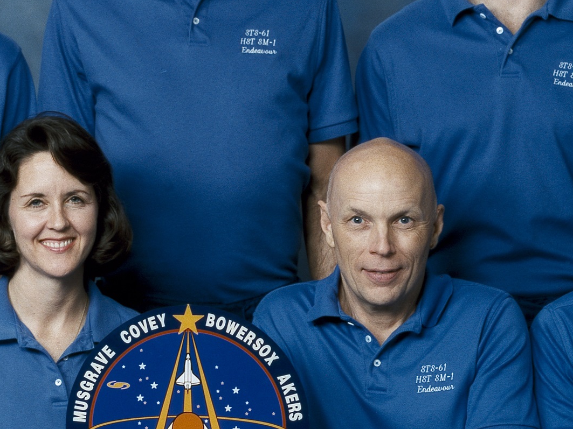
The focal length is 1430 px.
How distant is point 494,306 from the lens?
12.4ft

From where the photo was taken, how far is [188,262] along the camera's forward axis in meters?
4.26

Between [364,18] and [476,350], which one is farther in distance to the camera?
[364,18]

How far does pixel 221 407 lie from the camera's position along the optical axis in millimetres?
3452

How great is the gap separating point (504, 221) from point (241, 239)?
0.77 metres

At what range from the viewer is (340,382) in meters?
3.71

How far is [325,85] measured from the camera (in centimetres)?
438

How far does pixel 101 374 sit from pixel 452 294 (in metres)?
0.97

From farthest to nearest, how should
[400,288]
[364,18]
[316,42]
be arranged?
[364,18], [316,42], [400,288]

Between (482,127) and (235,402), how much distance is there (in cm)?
126

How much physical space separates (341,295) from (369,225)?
0.23 m

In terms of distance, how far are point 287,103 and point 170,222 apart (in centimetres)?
50

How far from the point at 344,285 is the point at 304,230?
78 cm

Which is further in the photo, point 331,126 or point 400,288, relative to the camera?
point 331,126

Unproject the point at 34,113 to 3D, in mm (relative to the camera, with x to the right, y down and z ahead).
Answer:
(-796, -318, 4480)

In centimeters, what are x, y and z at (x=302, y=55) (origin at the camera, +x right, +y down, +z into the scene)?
(5, -48, 429)

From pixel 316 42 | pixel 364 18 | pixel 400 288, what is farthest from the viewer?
pixel 364 18

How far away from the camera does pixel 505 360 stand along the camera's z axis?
3.72m

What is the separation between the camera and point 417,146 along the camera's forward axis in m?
4.34

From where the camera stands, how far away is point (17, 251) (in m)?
3.78

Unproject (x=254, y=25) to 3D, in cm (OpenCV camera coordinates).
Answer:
(-9, -57, 425)

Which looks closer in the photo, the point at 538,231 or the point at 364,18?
the point at 538,231

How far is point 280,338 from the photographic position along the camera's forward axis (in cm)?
377
